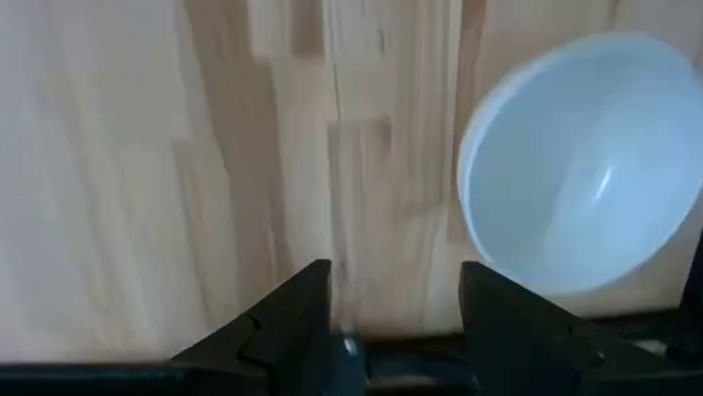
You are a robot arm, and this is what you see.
Not the pixel distance, the real one: how far is the spot at pixel (249, 152) from the white bowl located at (587, 164)? No need to be exact.
Approximately 239 millimetres
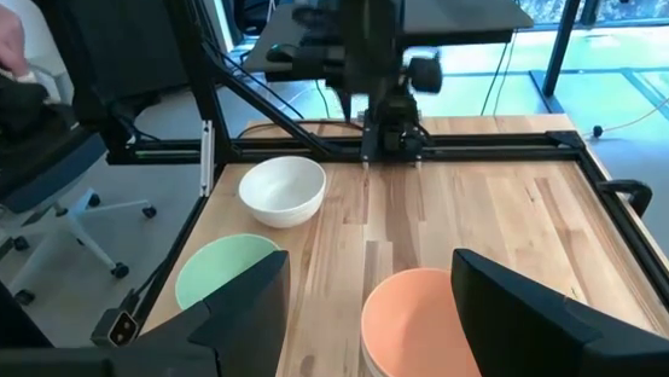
Not the pixel distance, the real one: how far is the chair located at (53, 180) from the spot at pixel (60, 96)? No need to be exact.
Approximately 549 millimetres
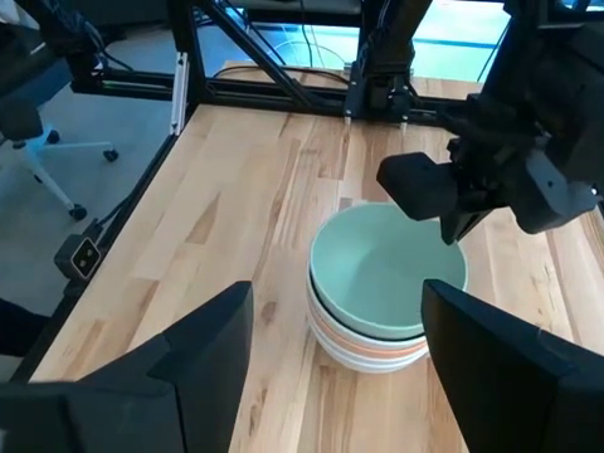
Not the pixel distance, the real one: how far is the mint green bowl located at (383, 272) from the spot at pixel (98, 318)? No need to be exact.
Approximately 364 millimetres
